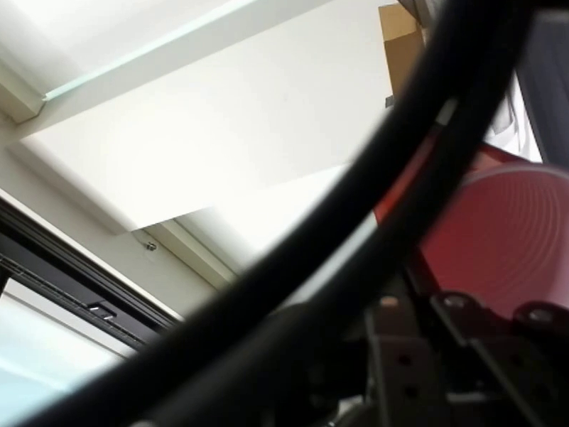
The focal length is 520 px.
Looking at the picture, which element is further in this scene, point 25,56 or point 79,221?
point 79,221

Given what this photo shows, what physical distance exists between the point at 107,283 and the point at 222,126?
1.01m

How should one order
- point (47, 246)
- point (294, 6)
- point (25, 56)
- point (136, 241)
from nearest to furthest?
point (294, 6)
point (25, 56)
point (47, 246)
point (136, 241)

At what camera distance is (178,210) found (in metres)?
2.23

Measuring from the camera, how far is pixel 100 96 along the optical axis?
6.092 ft

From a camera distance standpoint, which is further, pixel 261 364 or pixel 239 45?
pixel 239 45

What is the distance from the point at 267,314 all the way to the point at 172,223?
246.2 cm

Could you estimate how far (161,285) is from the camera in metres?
2.56

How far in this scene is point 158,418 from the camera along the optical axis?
0.09m

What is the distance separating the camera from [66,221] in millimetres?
2182

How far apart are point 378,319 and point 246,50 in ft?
5.27

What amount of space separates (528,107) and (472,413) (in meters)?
0.77

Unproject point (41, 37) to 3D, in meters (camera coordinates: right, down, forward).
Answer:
(-0.835, -0.607, 1.823)

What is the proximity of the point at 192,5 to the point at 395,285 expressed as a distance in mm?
1729

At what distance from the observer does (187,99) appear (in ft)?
5.88

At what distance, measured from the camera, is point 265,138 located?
1.90 metres

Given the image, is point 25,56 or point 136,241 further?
point 136,241

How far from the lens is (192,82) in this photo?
173.3 cm

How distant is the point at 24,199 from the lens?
2043mm

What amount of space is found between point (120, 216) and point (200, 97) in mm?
780

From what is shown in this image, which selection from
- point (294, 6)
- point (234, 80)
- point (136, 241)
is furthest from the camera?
point (136, 241)

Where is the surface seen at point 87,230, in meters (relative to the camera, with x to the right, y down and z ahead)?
(-0.847, 0.074, 2.260)

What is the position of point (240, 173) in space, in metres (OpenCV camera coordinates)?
(-0.170, -0.157, 2.031)
